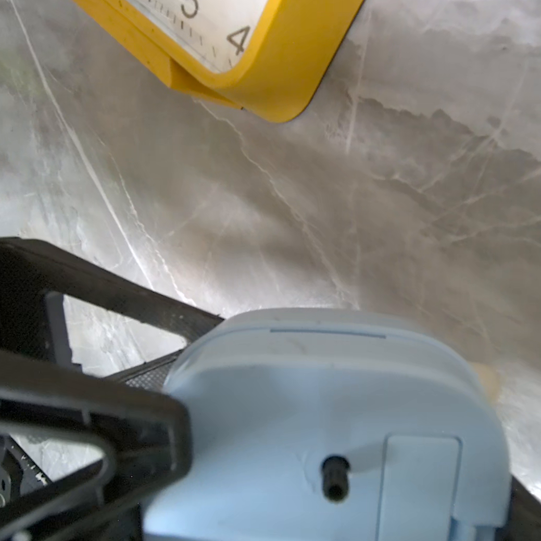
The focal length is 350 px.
(1) How distant is the blue alarm at pixel [277, 400] from the gripper fingertips?
Solution: From the fingertips, the distance to the blue alarm at pixel [277, 400] comes to 3.4 cm.
